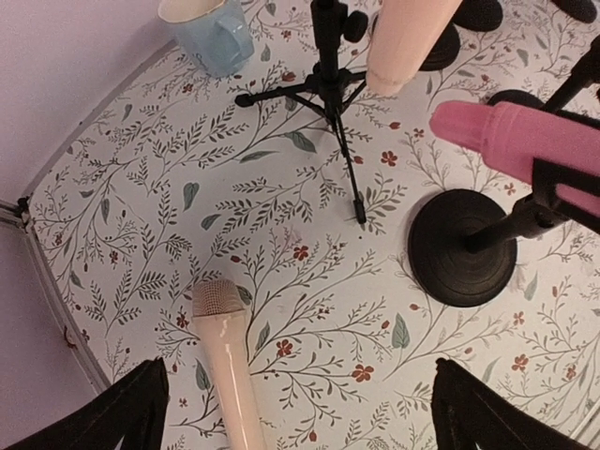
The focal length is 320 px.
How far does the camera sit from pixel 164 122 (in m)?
0.35

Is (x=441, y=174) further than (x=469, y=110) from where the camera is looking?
Yes

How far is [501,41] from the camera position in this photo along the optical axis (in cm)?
32.5

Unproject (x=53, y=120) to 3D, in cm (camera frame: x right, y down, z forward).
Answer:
(-35.6, -14.7, 36.0)

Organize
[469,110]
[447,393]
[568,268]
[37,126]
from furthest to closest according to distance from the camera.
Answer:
[37,126]
[568,268]
[469,110]
[447,393]

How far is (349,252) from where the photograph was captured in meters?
0.29

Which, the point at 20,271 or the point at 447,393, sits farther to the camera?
the point at 20,271

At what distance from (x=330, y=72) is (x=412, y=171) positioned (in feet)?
0.42

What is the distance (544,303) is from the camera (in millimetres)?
253

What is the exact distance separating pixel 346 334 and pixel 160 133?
0.999 feet

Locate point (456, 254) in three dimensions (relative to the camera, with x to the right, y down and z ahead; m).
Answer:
(0.144, 0.031, 0.265)

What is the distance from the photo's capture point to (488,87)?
31.2cm

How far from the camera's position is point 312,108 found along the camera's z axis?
30.7 centimetres

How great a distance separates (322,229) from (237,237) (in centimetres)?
8.3

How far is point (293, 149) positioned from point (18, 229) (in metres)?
0.47

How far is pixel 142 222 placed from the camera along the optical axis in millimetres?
329

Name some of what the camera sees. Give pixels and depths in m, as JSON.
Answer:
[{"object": "light blue mug", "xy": [211, 28], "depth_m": 0.261}, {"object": "short stand", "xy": [461, 253], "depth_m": 0.264}]

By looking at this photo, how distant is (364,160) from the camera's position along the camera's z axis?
311 mm
